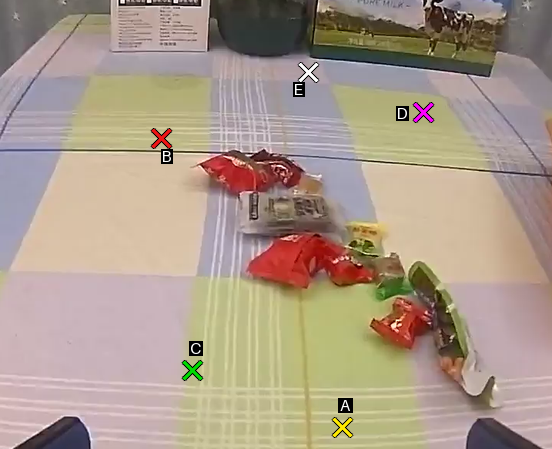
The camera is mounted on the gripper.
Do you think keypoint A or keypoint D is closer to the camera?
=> keypoint A
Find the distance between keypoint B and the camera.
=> 22.4 inches
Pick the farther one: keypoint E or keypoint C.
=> keypoint E
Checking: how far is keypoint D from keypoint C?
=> 17.9 inches
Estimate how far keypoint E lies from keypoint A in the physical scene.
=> 20.3 inches
